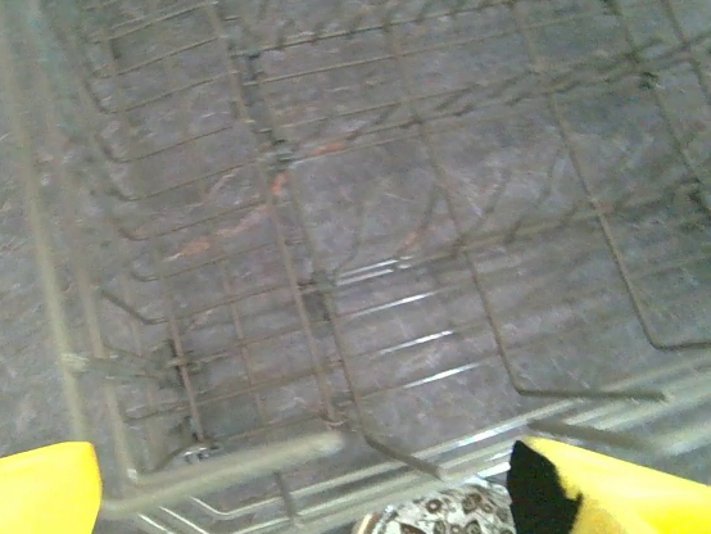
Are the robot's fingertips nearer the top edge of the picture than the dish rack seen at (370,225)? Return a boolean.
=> false
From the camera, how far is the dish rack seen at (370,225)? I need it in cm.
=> approx. 39.2 cm
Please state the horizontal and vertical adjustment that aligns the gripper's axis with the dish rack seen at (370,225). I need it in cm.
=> 5.3 cm right, 6.2 cm down
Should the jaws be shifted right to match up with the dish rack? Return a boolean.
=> true
